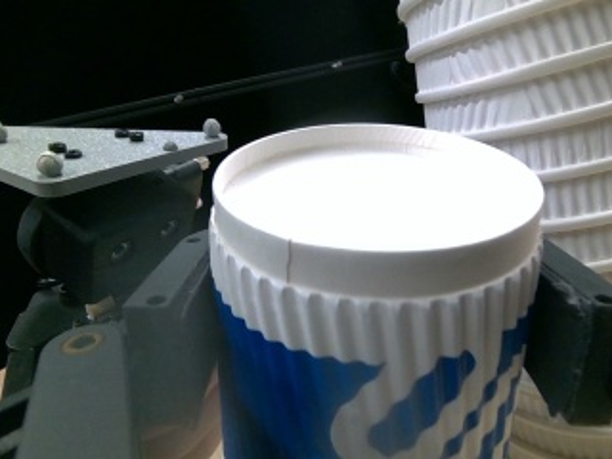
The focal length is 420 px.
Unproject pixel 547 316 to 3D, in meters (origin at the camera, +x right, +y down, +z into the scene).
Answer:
(0.044, 0.016, 0.074)

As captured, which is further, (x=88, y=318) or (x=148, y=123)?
(x=148, y=123)

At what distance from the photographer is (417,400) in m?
0.063

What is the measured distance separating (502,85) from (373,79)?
139.8cm

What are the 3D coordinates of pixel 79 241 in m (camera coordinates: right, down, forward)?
(-0.064, 0.004, 0.120)

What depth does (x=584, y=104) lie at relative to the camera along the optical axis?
0.353ft

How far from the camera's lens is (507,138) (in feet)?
0.383

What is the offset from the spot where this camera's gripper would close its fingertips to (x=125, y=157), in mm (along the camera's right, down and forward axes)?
(-65, -29, 9)

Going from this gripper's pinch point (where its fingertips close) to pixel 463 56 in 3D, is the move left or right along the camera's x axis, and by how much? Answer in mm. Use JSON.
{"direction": "right", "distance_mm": 33}

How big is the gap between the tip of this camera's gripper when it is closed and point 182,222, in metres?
0.071

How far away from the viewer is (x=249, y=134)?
125.4 centimetres

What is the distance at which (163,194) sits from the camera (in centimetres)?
13.9

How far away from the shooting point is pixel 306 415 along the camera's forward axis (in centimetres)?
6.7

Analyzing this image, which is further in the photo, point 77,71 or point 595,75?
point 77,71

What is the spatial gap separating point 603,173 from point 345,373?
0.098 metres

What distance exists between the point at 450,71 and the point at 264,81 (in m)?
1.211

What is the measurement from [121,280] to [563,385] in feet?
0.410

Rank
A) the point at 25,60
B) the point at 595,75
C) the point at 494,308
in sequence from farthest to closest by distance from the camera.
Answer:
1. the point at 25,60
2. the point at 595,75
3. the point at 494,308

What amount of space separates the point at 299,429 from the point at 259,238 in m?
0.033

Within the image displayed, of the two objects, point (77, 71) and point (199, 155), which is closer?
point (199, 155)

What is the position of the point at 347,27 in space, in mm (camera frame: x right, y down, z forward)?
(137, -665, 1360)

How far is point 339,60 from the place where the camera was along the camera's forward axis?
135.3cm

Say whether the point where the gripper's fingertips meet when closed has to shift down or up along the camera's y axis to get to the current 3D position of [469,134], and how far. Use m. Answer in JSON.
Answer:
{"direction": "up", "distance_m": 0.037}

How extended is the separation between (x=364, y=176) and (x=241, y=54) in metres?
1.271

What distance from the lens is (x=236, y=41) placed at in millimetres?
1217

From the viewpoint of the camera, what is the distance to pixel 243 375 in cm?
7.2

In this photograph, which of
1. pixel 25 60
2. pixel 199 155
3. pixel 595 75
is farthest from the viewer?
pixel 25 60
